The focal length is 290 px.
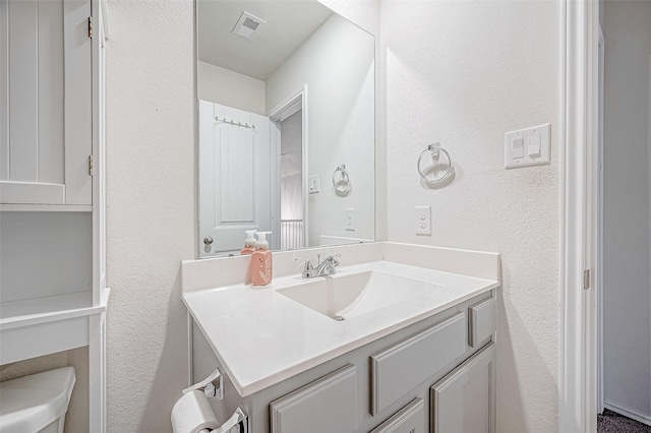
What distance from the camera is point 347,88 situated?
4.67 ft

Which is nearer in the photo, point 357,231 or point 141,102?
point 141,102

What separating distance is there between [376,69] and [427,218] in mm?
800

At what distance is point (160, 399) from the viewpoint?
0.89m

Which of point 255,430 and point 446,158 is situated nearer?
point 255,430

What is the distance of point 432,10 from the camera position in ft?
4.15

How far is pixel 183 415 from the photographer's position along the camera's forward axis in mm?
602

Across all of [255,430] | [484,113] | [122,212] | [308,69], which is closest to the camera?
[255,430]

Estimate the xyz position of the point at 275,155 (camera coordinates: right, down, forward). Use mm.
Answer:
(-202, -247, 1177)

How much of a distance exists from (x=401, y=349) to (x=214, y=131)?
88cm

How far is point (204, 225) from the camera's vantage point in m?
0.98

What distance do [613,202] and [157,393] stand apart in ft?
7.20

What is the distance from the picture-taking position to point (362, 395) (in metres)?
0.61

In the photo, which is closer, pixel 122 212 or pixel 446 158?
pixel 122 212

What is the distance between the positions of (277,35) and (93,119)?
0.85 m

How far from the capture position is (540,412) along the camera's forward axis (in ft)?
3.15

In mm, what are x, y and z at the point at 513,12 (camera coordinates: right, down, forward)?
(653, -710, 1021)

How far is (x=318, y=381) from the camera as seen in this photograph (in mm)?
527

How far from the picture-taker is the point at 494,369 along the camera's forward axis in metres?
1.05

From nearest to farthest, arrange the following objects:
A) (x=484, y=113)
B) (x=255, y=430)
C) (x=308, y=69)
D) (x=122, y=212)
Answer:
1. (x=255, y=430)
2. (x=122, y=212)
3. (x=484, y=113)
4. (x=308, y=69)

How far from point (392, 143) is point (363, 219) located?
39 cm

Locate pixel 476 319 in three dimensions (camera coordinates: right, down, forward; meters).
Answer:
(0.47, 0.32, 0.92)

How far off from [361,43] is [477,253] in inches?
44.4
